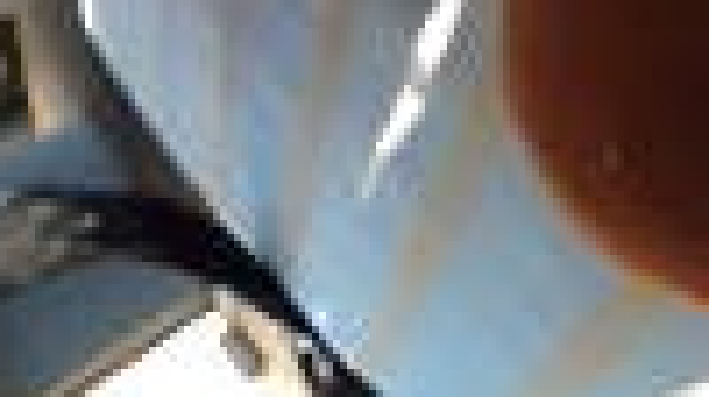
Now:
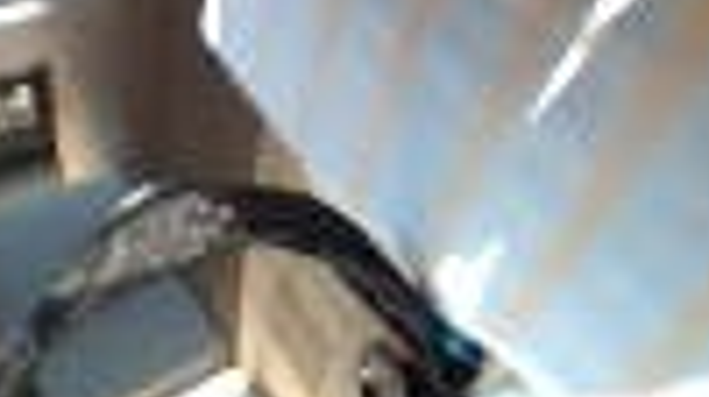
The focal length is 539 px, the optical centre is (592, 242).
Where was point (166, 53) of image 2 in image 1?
hidden
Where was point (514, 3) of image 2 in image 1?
[321, 7]
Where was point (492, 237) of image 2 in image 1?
[342, 273]
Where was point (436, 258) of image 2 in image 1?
[299, 285]
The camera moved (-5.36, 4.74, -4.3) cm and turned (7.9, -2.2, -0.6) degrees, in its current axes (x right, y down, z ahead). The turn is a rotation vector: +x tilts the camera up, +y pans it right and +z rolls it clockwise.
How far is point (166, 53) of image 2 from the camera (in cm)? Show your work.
Same point in image 1: hidden, so can't triangulate
Depth by eye ≈ 225.9 cm
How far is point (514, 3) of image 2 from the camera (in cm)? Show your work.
Same point in image 1: (321, 7)
Lens distortion: too large to triangulate
Depth by eye ≈ 22.5 cm
